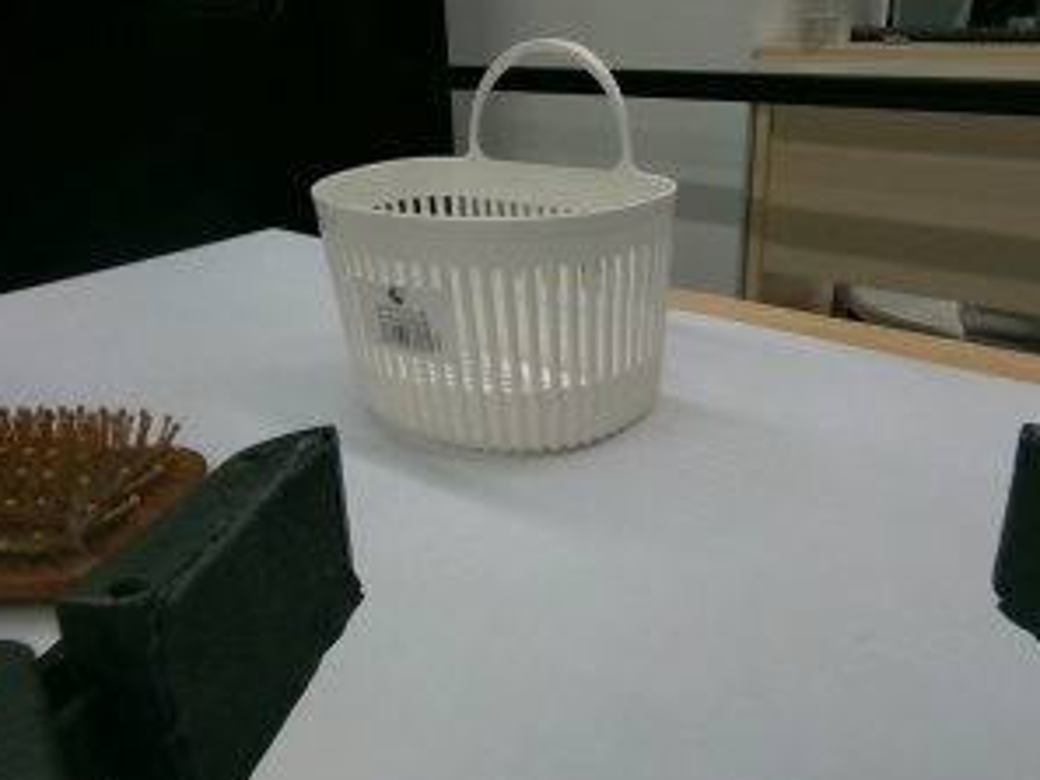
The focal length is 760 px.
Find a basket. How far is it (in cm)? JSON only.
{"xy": [491, 306], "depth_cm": 28.5}
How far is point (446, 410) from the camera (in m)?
0.314
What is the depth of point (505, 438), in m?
0.314
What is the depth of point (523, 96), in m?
1.655
